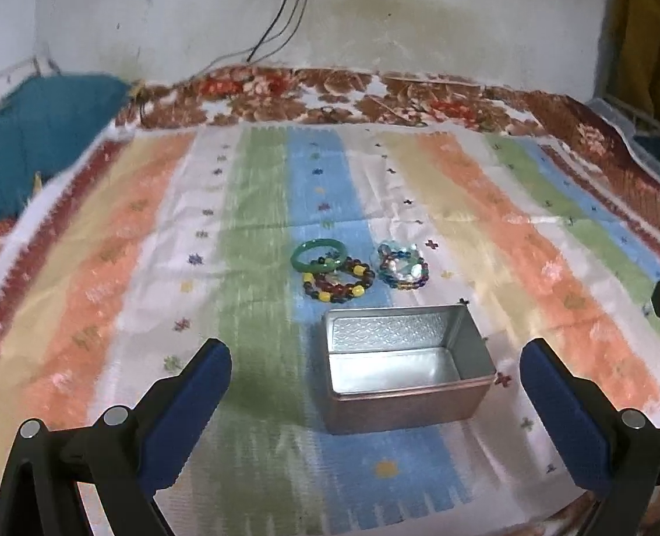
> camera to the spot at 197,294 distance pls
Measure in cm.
40.8 cm
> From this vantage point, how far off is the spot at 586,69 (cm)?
98.2 cm
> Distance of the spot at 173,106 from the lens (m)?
0.856 m
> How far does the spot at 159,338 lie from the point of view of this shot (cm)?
35.4 cm
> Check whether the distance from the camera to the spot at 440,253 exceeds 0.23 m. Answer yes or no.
yes
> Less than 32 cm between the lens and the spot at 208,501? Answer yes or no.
yes
